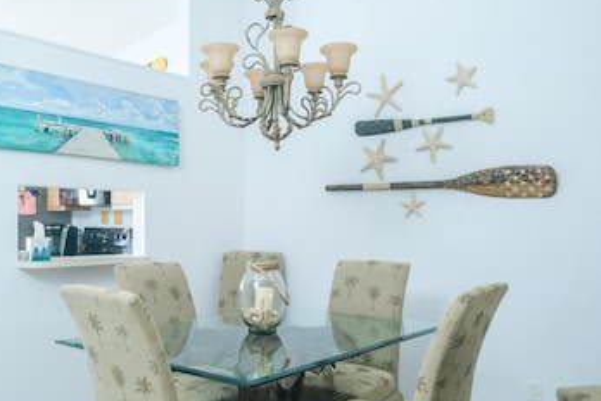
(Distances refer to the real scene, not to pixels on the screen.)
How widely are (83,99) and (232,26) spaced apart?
149cm

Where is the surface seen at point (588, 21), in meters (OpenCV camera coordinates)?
(1.39, -0.86, 3.14)

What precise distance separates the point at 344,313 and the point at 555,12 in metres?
1.87

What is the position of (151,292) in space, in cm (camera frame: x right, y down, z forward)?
(-77, 47, 287)

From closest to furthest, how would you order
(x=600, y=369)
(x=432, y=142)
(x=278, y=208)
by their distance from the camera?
1. (x=600, y=369)
2. (x=432, y=142)
3. (x=278, y=208)

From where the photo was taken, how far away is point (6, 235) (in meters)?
2.95

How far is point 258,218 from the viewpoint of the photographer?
14.4 feet

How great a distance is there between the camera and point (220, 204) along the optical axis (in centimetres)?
425

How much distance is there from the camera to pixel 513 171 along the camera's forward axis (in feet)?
10.7

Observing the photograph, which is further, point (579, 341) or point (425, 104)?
point (425, 104)

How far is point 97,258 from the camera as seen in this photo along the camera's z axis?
132 inches

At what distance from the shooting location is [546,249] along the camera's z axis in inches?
125

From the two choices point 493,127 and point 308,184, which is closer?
point 493,127

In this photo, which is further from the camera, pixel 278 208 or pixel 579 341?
pixel 278 208

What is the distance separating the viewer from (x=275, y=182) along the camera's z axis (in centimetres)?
432

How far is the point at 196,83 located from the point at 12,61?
4.42 ft

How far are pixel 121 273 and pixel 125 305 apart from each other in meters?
1.35

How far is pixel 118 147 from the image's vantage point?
3527 millimetres

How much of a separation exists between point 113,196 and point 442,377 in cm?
412

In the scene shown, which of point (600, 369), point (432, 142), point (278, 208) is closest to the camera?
point (600, 369)

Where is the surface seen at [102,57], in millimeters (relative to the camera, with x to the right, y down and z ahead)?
(-1203, -855, 3507)

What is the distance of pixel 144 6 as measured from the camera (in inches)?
200

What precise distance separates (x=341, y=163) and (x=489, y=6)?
1221mm
